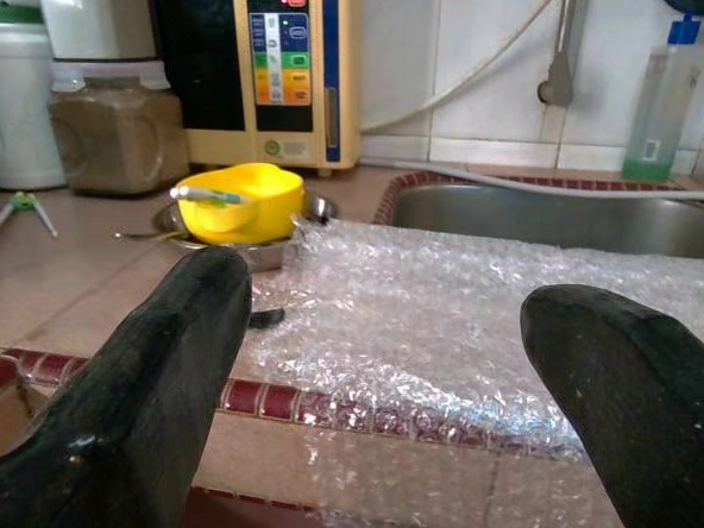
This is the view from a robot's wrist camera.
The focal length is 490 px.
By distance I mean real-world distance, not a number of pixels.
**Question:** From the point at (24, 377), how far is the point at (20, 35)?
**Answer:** 17.0 in

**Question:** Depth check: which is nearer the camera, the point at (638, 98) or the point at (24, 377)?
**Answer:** The point at (24, 377)

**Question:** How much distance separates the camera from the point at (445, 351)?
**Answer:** 10.1 in

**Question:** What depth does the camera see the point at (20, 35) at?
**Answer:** 20.5 in

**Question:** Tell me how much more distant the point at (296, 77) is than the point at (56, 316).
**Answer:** 9.4 in

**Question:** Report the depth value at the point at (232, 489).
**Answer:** 11.3 in

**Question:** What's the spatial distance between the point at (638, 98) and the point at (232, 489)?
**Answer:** 27.7 in

